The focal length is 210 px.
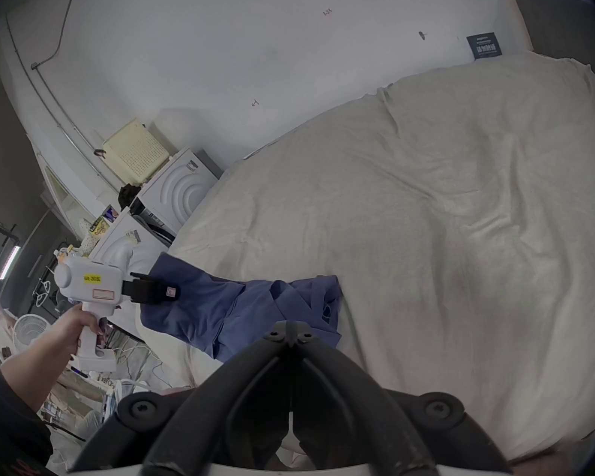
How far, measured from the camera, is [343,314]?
268 mm

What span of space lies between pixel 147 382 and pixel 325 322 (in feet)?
6.168

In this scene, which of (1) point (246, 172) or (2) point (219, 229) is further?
(1) point (246, 172)

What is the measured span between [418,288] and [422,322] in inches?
1.70

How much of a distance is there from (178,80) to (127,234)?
105.8 centimetres

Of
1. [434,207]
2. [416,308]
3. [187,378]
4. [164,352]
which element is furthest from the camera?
[164,352]

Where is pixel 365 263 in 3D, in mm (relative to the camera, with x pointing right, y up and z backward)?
(97, -38, -296)

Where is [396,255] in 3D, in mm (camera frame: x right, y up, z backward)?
(136, -25, -274)

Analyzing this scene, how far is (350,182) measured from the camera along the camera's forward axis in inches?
17.05

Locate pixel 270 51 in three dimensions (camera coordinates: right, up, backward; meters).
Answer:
(-0.131, 0.956, -0.809)

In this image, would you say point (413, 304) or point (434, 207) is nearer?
point (413, 304)

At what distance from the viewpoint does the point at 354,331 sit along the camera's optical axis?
0.805 ft

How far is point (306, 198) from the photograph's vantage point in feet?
1.624

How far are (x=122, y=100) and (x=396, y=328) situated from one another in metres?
2.332

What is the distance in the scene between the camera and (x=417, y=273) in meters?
0.239

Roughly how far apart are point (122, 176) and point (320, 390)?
73.22 inches

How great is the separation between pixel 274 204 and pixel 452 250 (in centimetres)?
44.3

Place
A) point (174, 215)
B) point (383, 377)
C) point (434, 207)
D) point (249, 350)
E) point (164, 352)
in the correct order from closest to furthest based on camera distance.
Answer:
point (249, 350), point (383, 377), point (434, 207), point (164, 352), point (174, 215)

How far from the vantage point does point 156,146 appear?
4.356 ft

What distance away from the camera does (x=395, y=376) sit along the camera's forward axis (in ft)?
0.597

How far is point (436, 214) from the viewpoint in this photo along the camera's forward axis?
26.7cm

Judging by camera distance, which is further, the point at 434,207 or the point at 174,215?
the point at 174,215

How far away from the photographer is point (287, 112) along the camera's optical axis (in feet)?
3.560
